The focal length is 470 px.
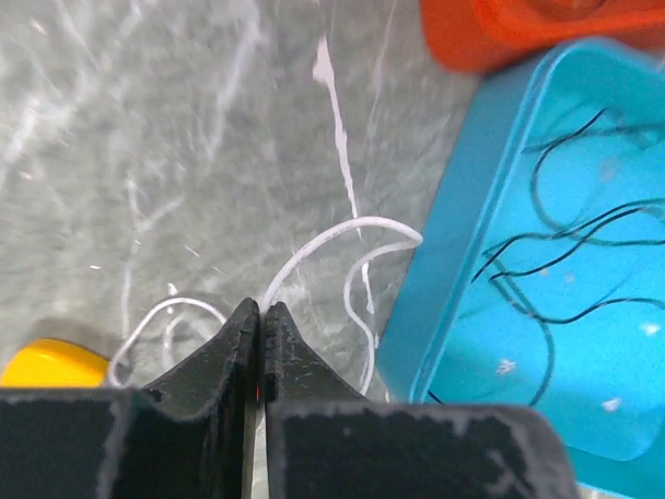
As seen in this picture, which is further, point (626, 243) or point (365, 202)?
point (626, 243)

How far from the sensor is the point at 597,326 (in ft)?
0.940

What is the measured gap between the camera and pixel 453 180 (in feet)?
0.806

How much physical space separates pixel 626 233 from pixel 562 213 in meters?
0.042

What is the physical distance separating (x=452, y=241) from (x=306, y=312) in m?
0.083

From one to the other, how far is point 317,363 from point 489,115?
182 mm

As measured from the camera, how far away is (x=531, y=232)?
0.271 meters

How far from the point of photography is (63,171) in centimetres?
21.8

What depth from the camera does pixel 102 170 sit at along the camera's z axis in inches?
8.72

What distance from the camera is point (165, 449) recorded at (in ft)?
0.130

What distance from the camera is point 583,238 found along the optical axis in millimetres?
278

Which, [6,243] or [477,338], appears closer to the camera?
[6,243]

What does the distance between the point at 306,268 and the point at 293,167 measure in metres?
0.053

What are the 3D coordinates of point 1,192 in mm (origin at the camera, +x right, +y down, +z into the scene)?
(-160, -28, 213)

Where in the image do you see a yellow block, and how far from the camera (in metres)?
(53,364), 0.208 metres

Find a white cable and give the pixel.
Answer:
(331, 232)

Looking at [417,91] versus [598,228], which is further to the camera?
[598,228]

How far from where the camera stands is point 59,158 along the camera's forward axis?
0.217m

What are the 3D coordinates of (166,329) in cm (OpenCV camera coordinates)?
(-8.6, 4.2, 23.8)
